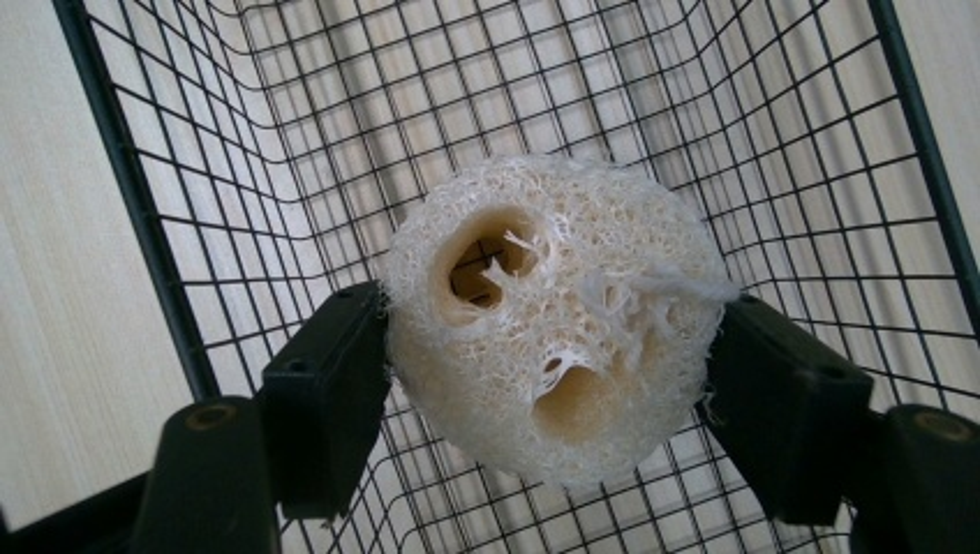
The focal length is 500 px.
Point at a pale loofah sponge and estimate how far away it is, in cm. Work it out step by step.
Location: (560, 289)
Endpoints: (390, 254), (704, 371)
Span in pixels = √((704 − 390)² + (371 − 254)²) = 335 px
Physical span ≈ 5.4 cm
Depth = focal length × physical span ÷ span in pixels = 500 × 5.4 ÷ 335 = 8.1 cm
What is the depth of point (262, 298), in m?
0.169
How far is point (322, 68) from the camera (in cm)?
16.8
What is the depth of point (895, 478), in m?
0.056
